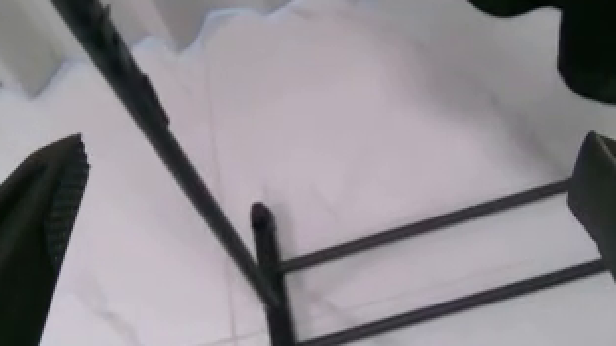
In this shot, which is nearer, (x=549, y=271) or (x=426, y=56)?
(x=549, y=271)

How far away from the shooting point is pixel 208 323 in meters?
1.021

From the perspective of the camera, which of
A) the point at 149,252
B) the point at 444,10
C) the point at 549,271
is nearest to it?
the point at 549,271

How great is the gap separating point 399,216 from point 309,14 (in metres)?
0.556

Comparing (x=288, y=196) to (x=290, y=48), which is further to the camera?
(x=290, y=48)

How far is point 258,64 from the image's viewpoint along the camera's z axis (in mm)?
1351

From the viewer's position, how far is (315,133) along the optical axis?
1.208 meters

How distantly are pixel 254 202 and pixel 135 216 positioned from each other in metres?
0.245

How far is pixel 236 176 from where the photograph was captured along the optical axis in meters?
1.191

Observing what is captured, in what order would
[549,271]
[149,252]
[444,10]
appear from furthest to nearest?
1. [444,10]
2. [149,252]
3. [549,271]

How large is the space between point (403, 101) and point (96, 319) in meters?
0.663

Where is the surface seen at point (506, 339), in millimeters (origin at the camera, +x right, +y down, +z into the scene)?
(272, 230, 906)

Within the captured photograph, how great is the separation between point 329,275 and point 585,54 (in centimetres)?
51.5

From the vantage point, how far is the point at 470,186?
1.064 meters

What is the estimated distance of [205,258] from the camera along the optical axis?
1.098 metres

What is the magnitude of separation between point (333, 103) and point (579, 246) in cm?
50.6

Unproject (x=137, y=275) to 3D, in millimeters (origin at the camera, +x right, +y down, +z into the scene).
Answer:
(-294, 178, 1105)

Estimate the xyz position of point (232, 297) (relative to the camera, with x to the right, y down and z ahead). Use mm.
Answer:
(-122, 201, 1040)

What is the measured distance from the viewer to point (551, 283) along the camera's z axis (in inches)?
36.77

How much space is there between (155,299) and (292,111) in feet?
1.442

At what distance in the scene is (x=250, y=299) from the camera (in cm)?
103.1

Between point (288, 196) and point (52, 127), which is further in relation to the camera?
point (52, 127)

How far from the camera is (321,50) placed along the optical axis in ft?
4.370
